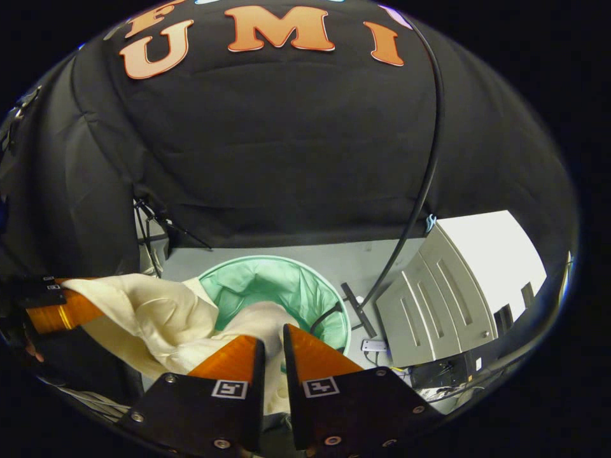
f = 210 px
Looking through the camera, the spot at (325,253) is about 112.1 cm away.
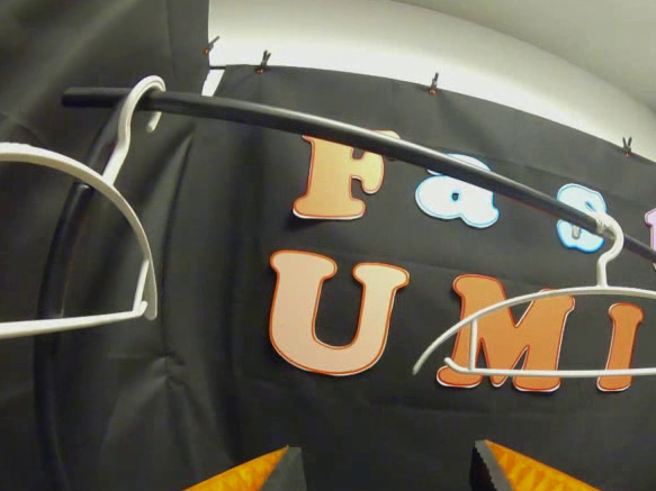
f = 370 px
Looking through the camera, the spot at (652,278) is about 71.8 cm away.
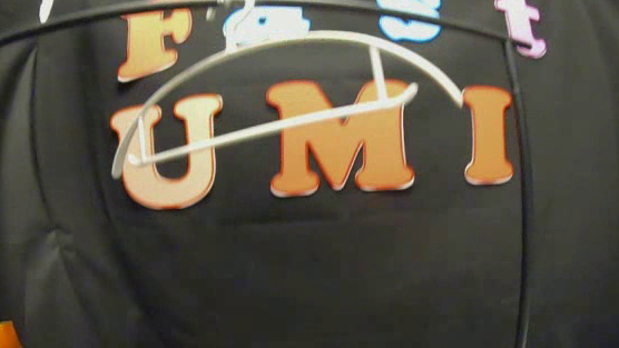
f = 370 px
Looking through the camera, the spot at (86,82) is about 88.9 cm away.
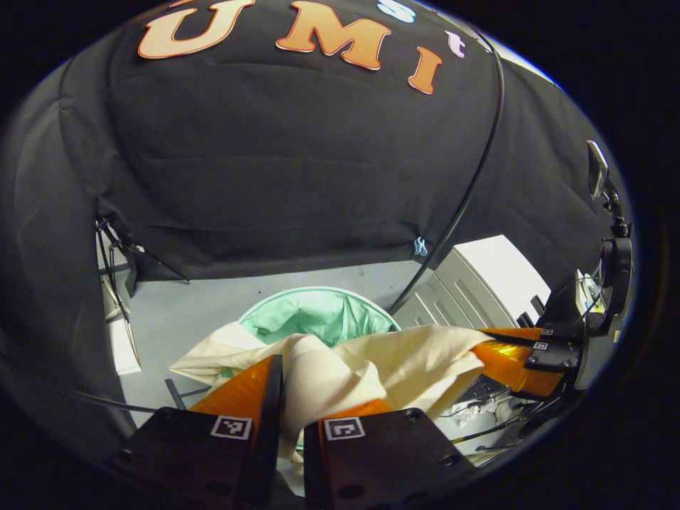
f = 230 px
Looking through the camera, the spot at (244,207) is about 72.0 cm away.
